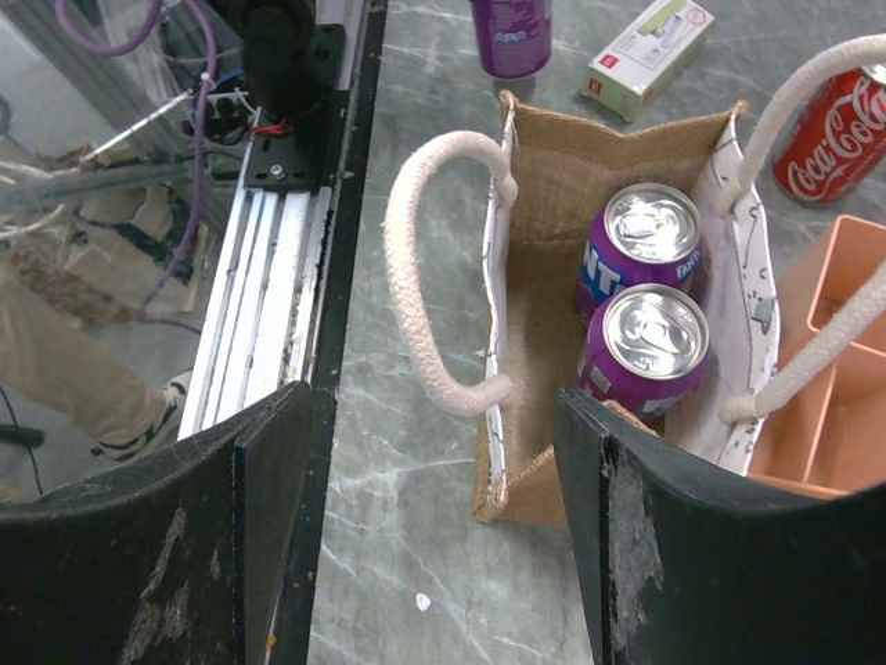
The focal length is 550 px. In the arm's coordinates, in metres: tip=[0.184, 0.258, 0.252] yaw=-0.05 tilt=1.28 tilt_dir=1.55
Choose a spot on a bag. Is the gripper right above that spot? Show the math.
Bag: at (568, 162)
Spot straight below the gripper: (483, 489)
Error right in the image ≈ 0.059 m
Error up in the image ≈ 0.171 m
Image right, in the arm's axes = (cos(yaw), sin(yaw)) = (cos(-0.05), sin(-0.05)) = (0.999, -0.050)
Image up, in the arm's axes = (-sin(yaw), cos(yaw)) = (0.050, 0.999)
Move = error right · image right + error up · image up = 0.059 · (0.999, -0.050) + 0.171 · (0.050, 0.999) = (0.067, 0.168) m
Target = tip + move = (0.184, 0.258) + (0.067, 0.168) = (0.251, 0.426) m
Distance to move = √(0.067² + 0.168²) = 0.181 m
Lined up (within 0.02 m)? 0.181 ≥ 0.02, so no
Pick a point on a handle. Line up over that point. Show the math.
Handle: at (463, 401)
Spot straight below the gripper: (483, 489)
Error right in the image ≈ 0.003 m
Error up in the image ≈ 0.007 m
Image right, in the arm's axes = (cos(yaw), sin(yaw)) = (cos(-0.05), sin(-0.05)) = (0.999, -0.050)
Image up, in the arm's axes = (-sin(yaw), cos(yaw)) = (0.050, 0.999)
Move = error right · image right + error up · image up = 0.003 · (0.999, -0.050) + 0.007 · (0.050, 0.999) = (0.003, 0.007) m
Target = tip + move = (0.184, 0.258) + (0.003, 0.007) = (0.187, 0.265) m
Distance to move = √(0.003² + 0.007²) = 0.008 m
Lined up before moving (within 0.02 m)? 0.008 < 0.02, so yes
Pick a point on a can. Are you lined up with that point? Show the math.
Can: at (644, 359)
Spot straight below the gripper: (483, 489)
Error right in the image ≈ 0.089 m
Error up in the image ≈ 0.051 m
Image right, in the arm's axes = (cos(yaw), sin(yaw)) = (cos(-0.05), sin(-0.05)) = (0.999, -0.050)
Image up, in the arm's axes = (-sin(yaw), cos(yaw)) = (0.050, 0.999)
Move = error right · image right + error up · image up = 0.089 · (0.999, -0.050) + 0.051 · (0.050, 0.999) = (0.091, 0.046) m
Target = tip + move = (0.184, 0.258) + (0.091, 0.046) = (0.275, 0.304) m
Distance to move = √(0.091² + 0.046²) = 0.102 m
Lined up (within 0.02 m)? 0.102 ≥ 0.02, so no
